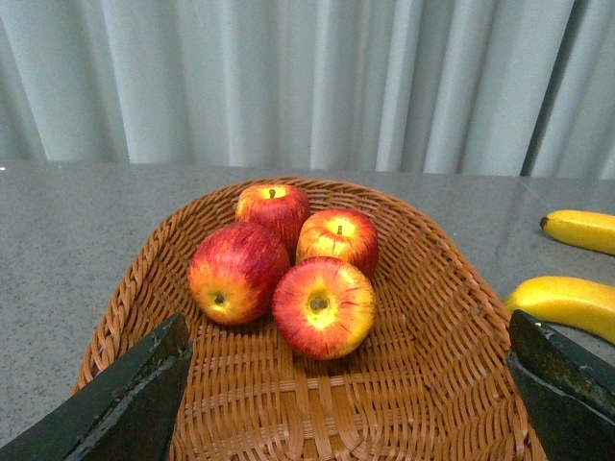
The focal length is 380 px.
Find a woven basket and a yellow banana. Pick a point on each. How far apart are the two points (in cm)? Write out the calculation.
Woven basket: at (424, 391), depth ≈ 24.7 cm
Yellow banana: at (579, 303), depth ≈ 30.6 cm
Gap across the image ≈ 15.1 cm
Depth gap = 30.6 - 24.7 = 5.9 cm
Straight-line distance = sqrt(gap across the image^2 + depth gap^2) = sqrt(15.1^2 + 5.9^2) = 16.2 cm
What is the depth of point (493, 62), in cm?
58.2
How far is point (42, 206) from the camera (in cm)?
49.0
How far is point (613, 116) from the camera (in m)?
0.611
